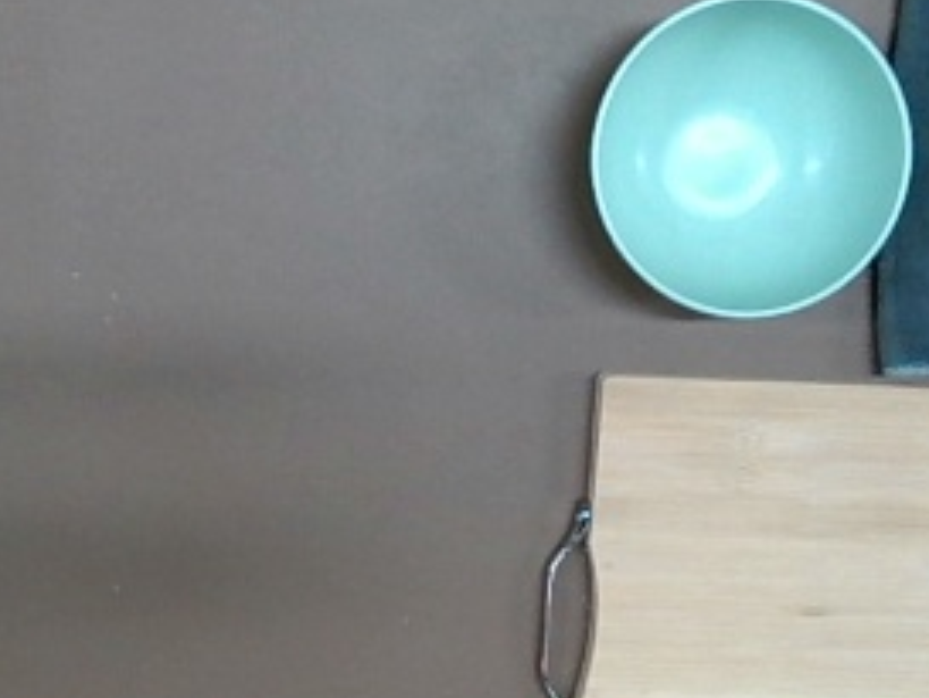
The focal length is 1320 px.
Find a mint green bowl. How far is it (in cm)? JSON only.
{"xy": [750, 154], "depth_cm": 58.2}
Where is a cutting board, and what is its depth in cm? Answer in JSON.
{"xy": [842, 655], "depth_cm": 61.4}
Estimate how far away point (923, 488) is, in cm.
60.4
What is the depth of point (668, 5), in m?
0.585
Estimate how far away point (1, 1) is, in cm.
58.2
